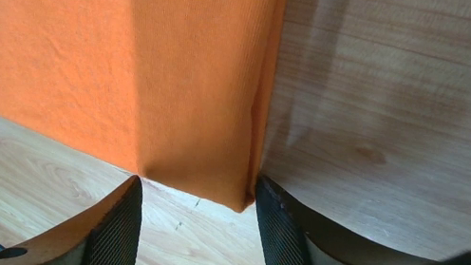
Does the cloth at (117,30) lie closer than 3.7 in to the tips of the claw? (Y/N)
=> Y.
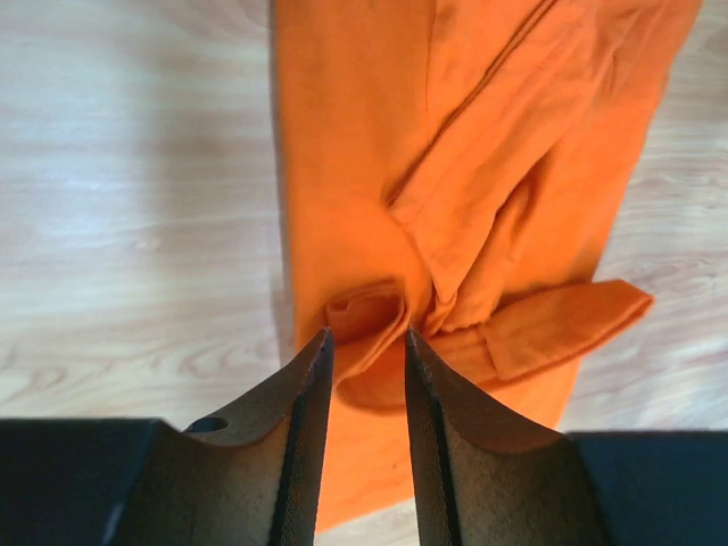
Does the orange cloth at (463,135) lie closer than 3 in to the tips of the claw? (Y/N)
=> N.
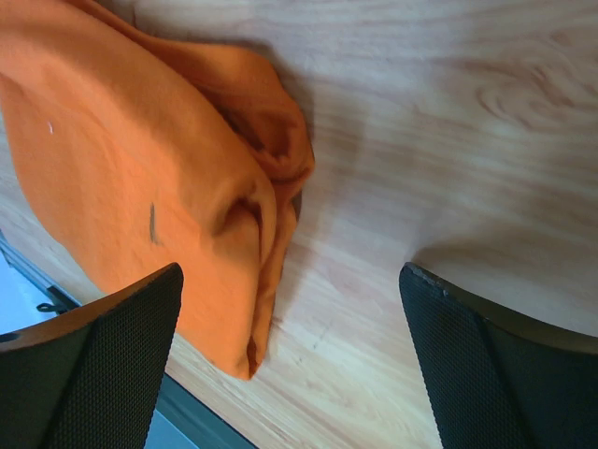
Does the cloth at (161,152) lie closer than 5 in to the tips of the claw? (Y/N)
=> Y.
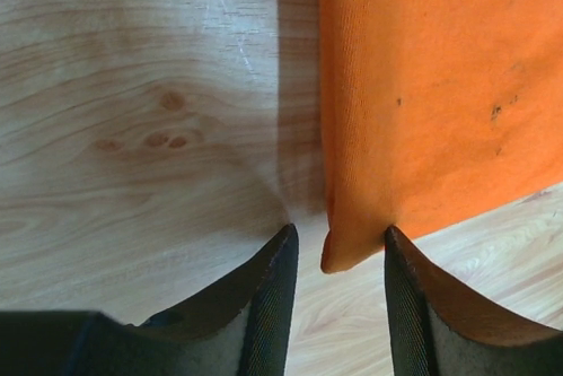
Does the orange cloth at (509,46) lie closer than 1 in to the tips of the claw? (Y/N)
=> N.
